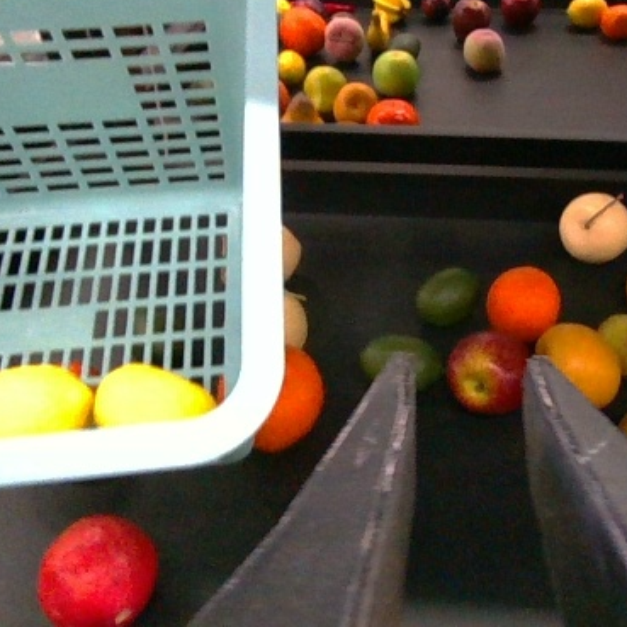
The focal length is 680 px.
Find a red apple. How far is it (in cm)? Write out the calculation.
Position in the image: (485, 367)
Edge pixels: (479, 411), (492, 332)
Size in pixels = √((492 − 479)² + (411 − 332)²) = 80 px
Physical size ≈ 7.4 cm
Depth = focal length × physical size ÷ size in pixels = 680 × 7.4 ÷ 80 = 62.9 cm
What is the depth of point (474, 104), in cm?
119.2
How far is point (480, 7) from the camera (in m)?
1.42
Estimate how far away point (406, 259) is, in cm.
84.5
